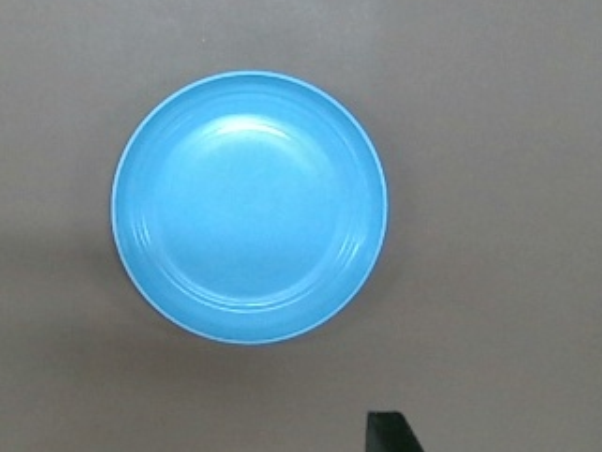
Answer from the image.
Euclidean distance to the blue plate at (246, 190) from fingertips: 37.8 centimetres
